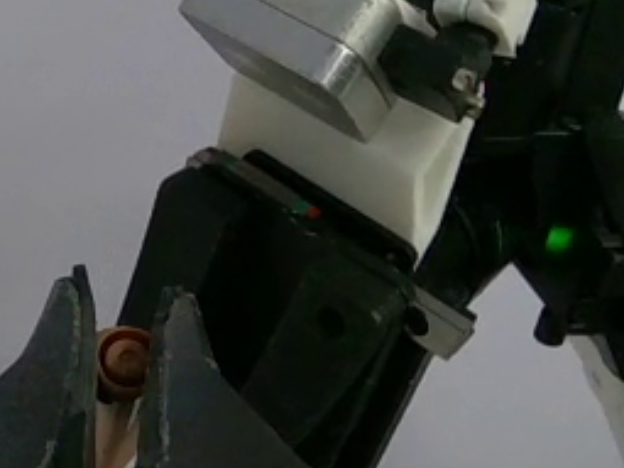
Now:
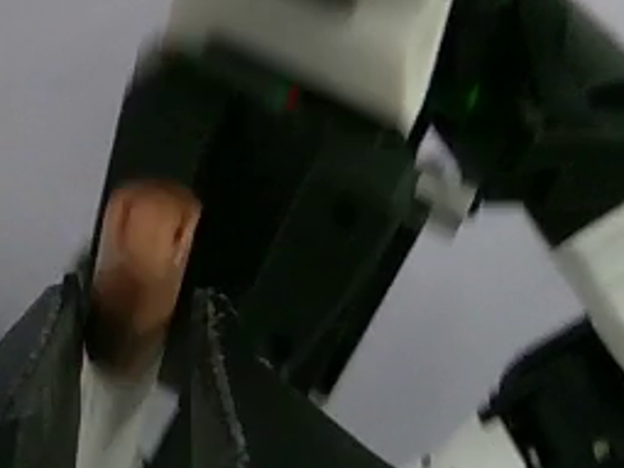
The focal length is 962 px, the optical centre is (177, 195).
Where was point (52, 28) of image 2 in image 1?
[115, 192]
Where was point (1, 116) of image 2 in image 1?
[55, 272]
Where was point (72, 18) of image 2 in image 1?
[134, 185]
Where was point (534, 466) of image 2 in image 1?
out of view
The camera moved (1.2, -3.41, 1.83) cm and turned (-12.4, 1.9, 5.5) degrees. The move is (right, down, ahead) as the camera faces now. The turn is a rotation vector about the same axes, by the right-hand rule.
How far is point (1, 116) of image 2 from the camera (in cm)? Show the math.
Match in image 1: (55, 272)
Lens distortion: small
Corrected for the turn = (55, 272) rotated by (12.4, -1.9, -5.5) degrees = (20, 76)
Parallax in y = 76 - 116 = -40 px
Pixels from centre = 76 - 195 = -119 px
Depth = (focal length * move down - pixels from centre * move ahead) / parallax = (962 * (-3.41) - (-119) * 1.83) / (-40) = (-3280.42 - (-217.77)) / (-40) = -3062.65 / (-40) = 76.6 cm
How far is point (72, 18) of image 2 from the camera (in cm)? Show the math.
Match in image 1: (134, 185)
Lens distortion: small
Corrected for the turn = (134, 185) rotated by (12.4, -1.9, -5.5) degrees = (89, -21)
Parallax in y = -21 - 18 = -39 px
Pixels from centre = -21 - 195 = -216 px
Depth = (focal length * move down - pixels from centre * move ahead) / parallax = (962 * (-3.41) - (-216) * 1.83) / (-39) = (-3280.42 - (-395.28)) / (-39) = -2885.14 / (-39) = 74.0 cm
